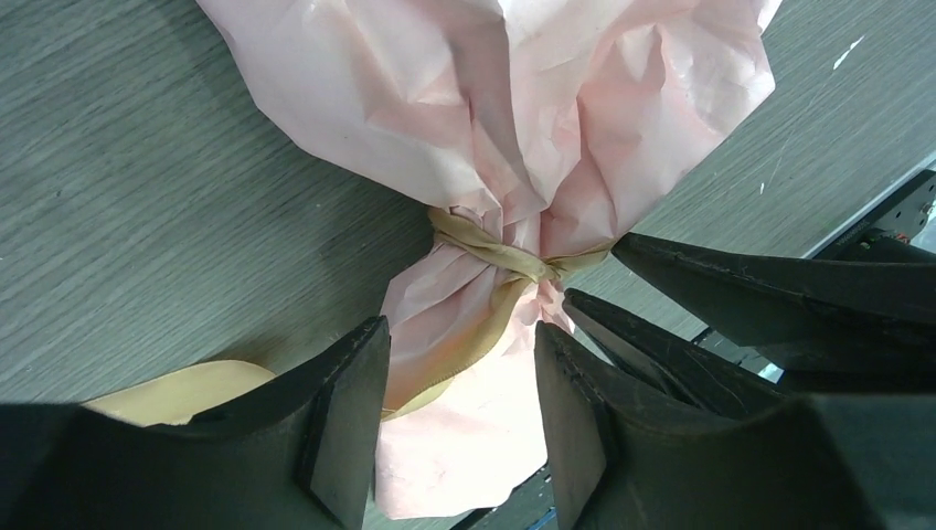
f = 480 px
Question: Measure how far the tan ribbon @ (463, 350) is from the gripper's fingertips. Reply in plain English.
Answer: Straight-line range from the fingertips to the tan ribbon @ (463, 350): 14 mm.

